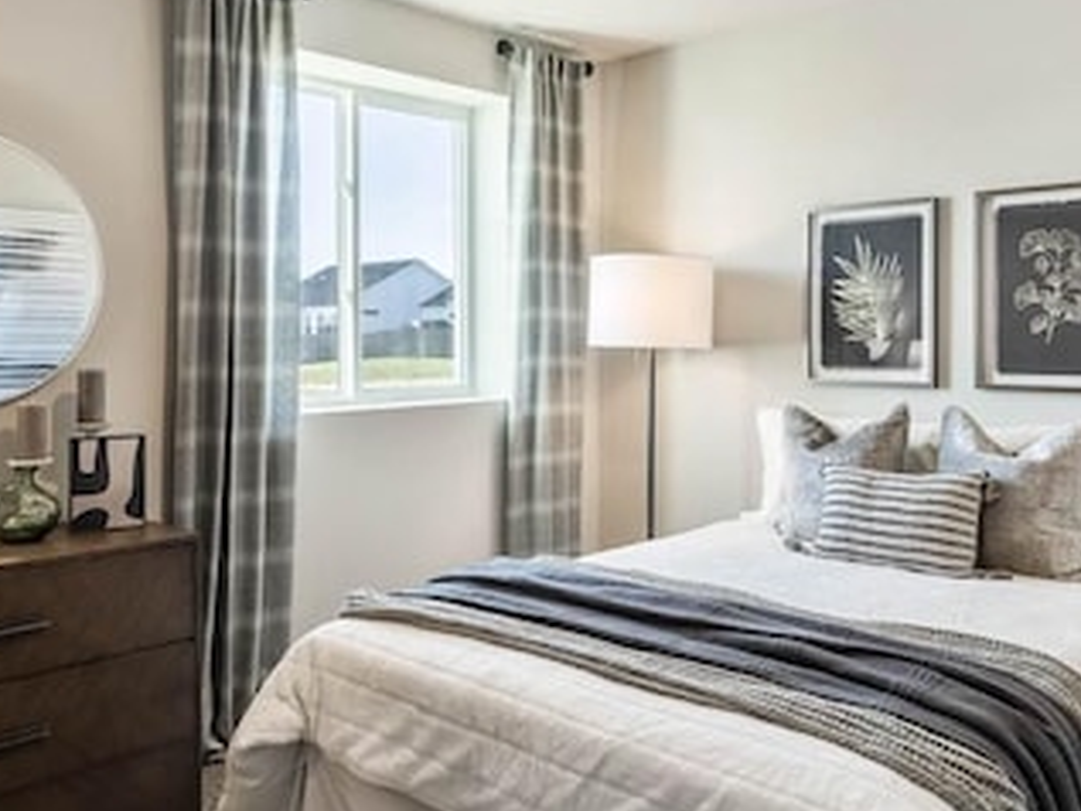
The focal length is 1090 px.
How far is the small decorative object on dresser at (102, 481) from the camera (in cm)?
294.1
